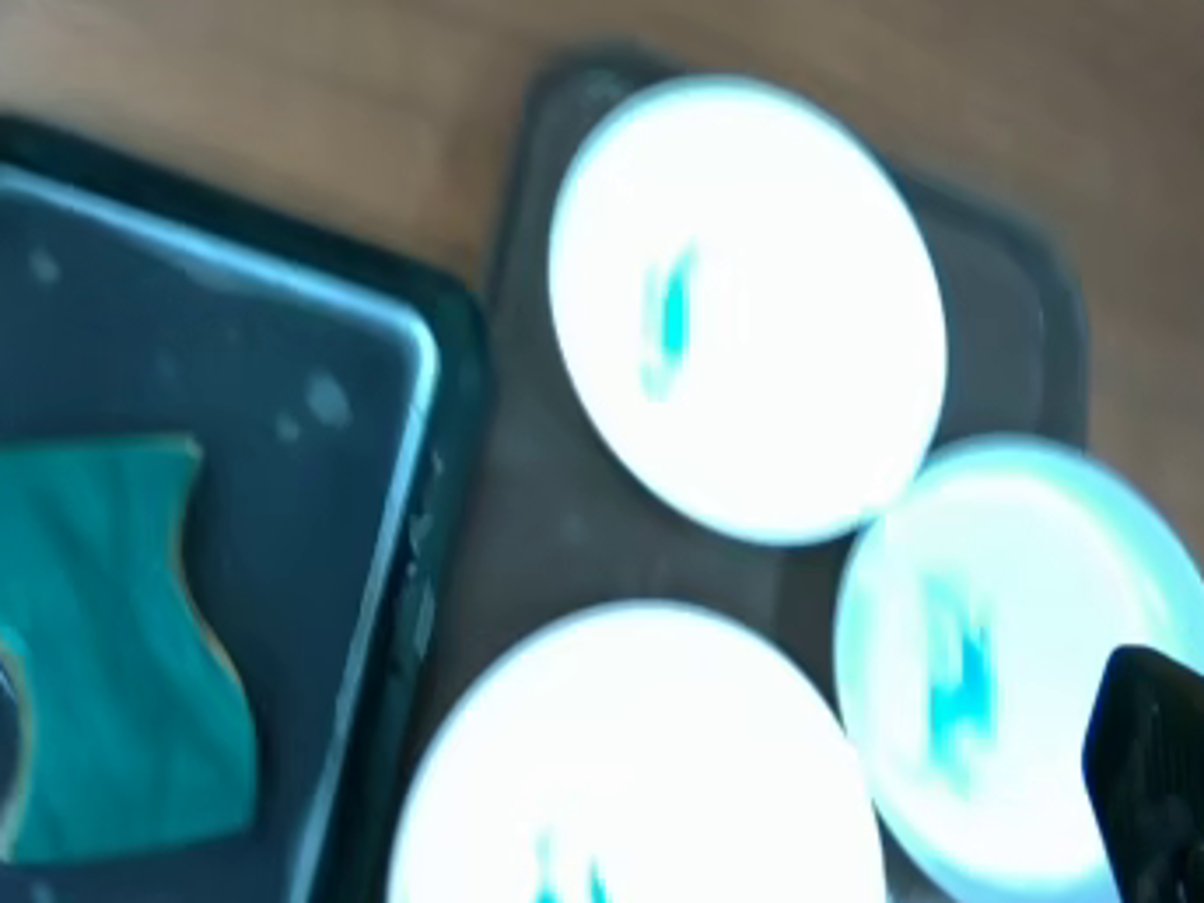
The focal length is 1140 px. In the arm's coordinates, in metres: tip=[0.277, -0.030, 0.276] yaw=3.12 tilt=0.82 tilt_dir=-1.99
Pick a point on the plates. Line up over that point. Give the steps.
Plates: at (750, 306)
Where the gripper would land: (166, 650)
Gap right in the picture ≈ 0.221 m
Gap up in the picture ≈ 0.138 m
Picture right, in the arm's axes = (cos(yaw), sin(yaw)) = (cos(3.12), sin(3.12)) = (-1.000, 0.022)
Picture up, in the arm's axes = (-sin(yaw), cos(yaw)) = (-0.022, -1.000)
Move = gap right * picture right + gap up * picture up = 0.221 * (-1.000, 0.022) + 0.138 * (-0.022, -1.000) = (-0.224, -0.133) m
New position = tip + move = (0.277, -0.030) + (-0.224, -0.133) = (0.053, -0.163) m
Length of the move = sqrt((-0.224)^2 + (-0.133)^2) = 0.261 m
Already lined up (within 0.02 m)? 0.261 >= 0.02, so no
